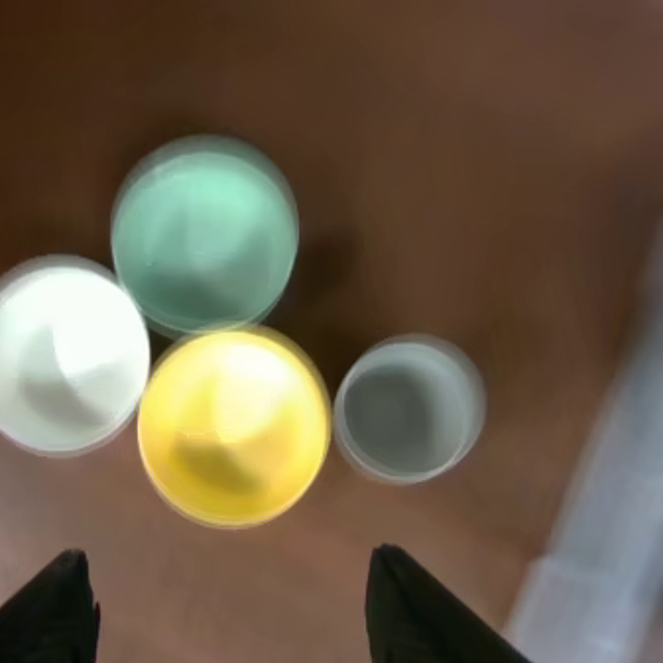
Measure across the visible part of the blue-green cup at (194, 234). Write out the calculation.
True size: about 12.1 cm
Edge pixels: (114, 248), (296, 217)
Apparent size = sqrt((296 - 114)^2 + (248 - 217)^2) = 185 px
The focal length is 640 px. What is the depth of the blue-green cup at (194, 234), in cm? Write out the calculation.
Distance from the camera = focal length * true size / apparent size = 640 * 12.1 / 185 = 41.9 cm
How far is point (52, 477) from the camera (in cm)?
45.3
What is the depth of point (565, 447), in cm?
42.5
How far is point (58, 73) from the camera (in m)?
0.48
